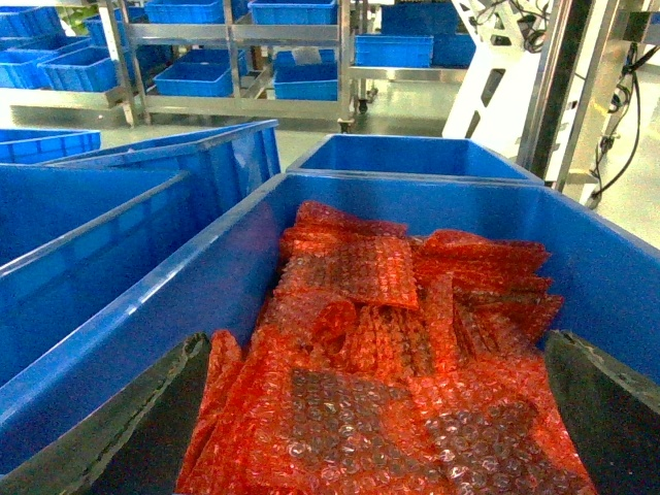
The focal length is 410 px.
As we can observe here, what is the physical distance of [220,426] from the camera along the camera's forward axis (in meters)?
0.228

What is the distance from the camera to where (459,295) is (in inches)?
17.50

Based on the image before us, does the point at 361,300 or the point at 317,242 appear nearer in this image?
the point at 361,300

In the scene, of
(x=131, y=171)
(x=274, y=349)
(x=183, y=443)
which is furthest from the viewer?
(x=131, y=171)

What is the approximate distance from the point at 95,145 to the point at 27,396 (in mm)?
1125

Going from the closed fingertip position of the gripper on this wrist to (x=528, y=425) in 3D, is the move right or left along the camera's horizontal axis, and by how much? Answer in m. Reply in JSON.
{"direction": "right", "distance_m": 0.109}

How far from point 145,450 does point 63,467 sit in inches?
0.60

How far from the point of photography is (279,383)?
25.6 centimetres

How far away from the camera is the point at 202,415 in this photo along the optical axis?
248mm

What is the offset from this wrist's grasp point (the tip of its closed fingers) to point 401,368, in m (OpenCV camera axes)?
(0.042, 0.065, 0.222)

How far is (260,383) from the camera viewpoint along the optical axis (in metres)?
0.253

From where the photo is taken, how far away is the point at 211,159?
0.652 meters

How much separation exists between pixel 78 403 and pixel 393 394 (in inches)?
7.31

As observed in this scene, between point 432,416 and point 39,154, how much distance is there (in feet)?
3.374

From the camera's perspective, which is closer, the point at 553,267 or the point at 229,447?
the point at 229,447

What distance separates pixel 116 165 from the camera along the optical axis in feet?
2.013

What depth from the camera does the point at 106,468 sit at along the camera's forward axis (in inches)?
2.61

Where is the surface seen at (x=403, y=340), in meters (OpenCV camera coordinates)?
(0.059, 0.074, 0.363)

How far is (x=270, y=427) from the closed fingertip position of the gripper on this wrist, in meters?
0.148

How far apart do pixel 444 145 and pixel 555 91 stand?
0.900 feet

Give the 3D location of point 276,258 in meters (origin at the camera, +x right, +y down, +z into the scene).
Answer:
(-0.072, 0.003, 0.507)

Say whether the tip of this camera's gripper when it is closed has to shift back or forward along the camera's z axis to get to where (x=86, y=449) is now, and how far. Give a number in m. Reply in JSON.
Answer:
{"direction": "back", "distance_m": 0.035}

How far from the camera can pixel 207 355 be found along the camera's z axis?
0.344 feet

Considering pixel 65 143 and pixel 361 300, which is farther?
pixel 65 143

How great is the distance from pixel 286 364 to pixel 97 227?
0.234 m

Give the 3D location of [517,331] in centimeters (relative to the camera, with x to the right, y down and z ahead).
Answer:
(18.3, 7.6, 41.6)

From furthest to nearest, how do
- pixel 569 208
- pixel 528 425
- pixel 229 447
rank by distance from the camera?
pixel 569 208 → pixel 528 425 → pixel 229 447
